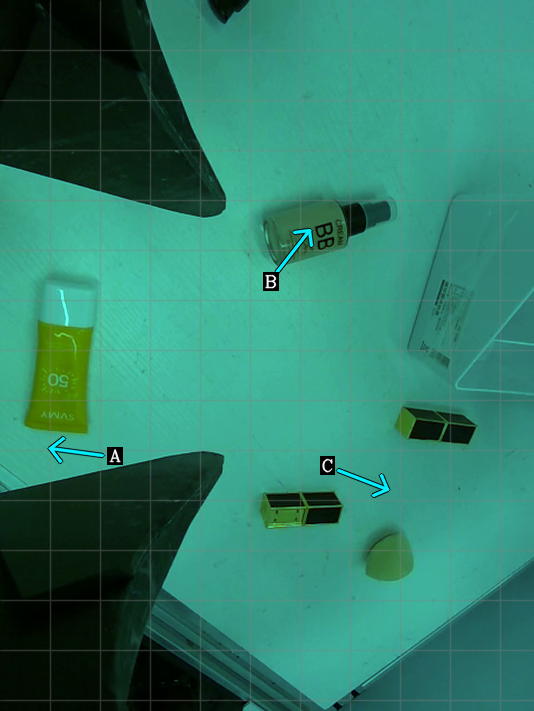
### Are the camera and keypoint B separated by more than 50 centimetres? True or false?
False

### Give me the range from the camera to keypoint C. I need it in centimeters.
44.9 centimetres

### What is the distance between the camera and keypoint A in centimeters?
34.3 centimetres

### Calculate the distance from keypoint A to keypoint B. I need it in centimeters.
26.0 centimetres

